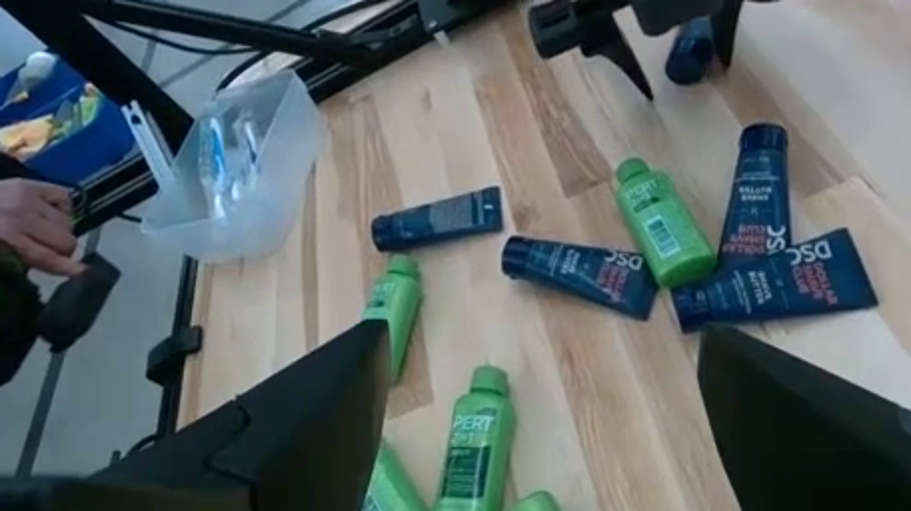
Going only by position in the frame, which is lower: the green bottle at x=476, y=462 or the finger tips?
the green bottle at x=476, y=462
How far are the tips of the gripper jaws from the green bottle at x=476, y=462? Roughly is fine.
28 cm
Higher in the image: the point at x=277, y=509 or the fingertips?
the fingertips
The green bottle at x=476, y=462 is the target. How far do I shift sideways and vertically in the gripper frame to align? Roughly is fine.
left 2 cm and down 19 cm
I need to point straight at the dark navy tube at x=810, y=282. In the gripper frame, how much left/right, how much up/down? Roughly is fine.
right 17 cm and down 9 cm
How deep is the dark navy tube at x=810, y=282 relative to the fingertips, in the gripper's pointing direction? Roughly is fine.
23 cm
